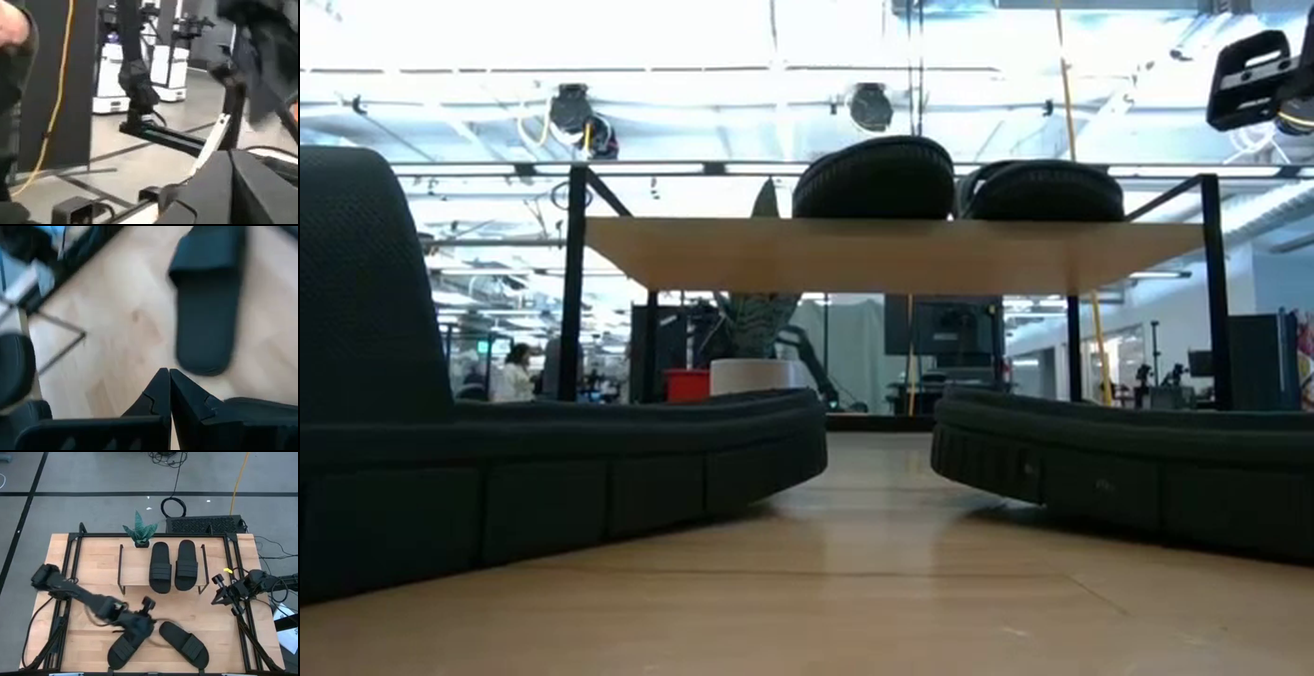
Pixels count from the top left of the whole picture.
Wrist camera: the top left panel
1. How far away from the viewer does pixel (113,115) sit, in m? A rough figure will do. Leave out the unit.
3.73
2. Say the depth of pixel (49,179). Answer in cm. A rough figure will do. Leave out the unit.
243
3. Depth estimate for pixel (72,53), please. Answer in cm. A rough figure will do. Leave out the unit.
236
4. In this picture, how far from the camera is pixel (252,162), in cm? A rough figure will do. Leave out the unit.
9
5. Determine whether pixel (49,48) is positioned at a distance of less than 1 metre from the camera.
no
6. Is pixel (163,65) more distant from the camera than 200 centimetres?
yes
